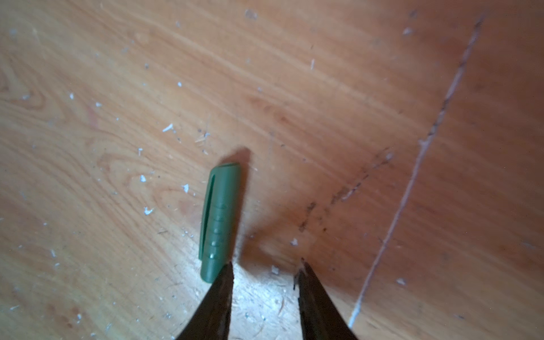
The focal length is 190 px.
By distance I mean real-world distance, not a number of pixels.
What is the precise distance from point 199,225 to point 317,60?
0.336ft

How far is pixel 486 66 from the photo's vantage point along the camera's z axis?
84 mm

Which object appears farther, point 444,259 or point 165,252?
point 165,252

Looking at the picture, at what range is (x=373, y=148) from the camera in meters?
0.092

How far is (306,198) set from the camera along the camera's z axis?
0.098 metres

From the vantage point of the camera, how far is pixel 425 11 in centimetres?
8.6

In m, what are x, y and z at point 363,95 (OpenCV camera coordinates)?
(0.047, -0.031, 0.092)

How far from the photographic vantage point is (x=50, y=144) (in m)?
0.120

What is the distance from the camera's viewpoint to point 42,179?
0.122 m

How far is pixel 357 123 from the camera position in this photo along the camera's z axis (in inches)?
3.65

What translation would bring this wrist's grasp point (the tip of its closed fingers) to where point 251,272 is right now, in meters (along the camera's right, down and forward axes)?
(-0.009, 0.005, 0.010)

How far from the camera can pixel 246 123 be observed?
10.0cm

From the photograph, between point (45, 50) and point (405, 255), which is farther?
point (45, 50)

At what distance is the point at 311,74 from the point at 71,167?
0.152 m

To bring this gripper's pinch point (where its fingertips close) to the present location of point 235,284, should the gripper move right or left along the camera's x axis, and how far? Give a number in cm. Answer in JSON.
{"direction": "left", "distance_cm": 1.8}

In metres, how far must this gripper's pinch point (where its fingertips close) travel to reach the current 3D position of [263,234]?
0.018

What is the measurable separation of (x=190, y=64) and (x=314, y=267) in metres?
0.120

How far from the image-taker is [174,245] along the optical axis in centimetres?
11.1

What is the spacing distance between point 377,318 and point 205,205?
10.3 cm

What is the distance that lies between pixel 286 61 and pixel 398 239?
0.099 m

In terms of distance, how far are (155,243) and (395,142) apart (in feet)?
0.459

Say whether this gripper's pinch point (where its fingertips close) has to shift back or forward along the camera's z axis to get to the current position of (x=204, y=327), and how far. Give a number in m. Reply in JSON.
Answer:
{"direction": "back", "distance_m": 0.035}

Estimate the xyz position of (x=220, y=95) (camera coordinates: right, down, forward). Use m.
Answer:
(-0.025, -0.035, 0.101)

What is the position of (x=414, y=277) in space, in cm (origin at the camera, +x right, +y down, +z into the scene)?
(7.3, 5.1, 9.3)
